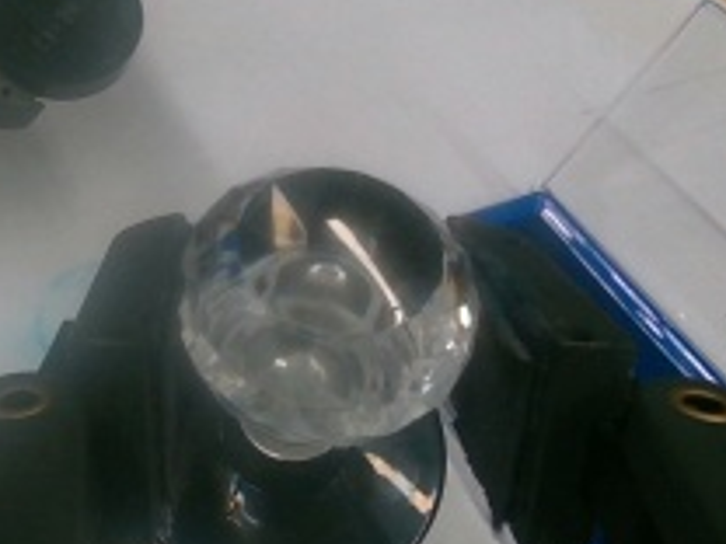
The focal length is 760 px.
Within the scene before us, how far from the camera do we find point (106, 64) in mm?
230

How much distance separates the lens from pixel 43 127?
0.292 meters

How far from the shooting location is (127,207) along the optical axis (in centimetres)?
27.5

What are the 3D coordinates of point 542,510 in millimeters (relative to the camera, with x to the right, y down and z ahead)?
(18, 25, 84)

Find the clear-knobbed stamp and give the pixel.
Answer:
[319,312]

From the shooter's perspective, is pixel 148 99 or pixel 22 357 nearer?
pixel 22 357

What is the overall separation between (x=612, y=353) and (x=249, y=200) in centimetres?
4.2

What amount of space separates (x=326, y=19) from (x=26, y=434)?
0.341 meters

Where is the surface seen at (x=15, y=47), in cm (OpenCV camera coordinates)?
(-10.6, -6.9, 21.8)

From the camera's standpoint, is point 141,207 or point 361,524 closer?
point 361,524

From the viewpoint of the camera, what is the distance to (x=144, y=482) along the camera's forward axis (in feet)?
0.249

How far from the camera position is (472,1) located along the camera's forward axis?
1.345ft

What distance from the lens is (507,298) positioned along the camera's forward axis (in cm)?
8.9

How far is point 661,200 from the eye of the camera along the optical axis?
1.107 ft

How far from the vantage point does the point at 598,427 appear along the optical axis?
81 millimetres

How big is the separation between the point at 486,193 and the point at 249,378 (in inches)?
9.84

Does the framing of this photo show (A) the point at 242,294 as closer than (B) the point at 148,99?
Yes

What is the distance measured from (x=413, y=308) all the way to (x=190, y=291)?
0.082 feet
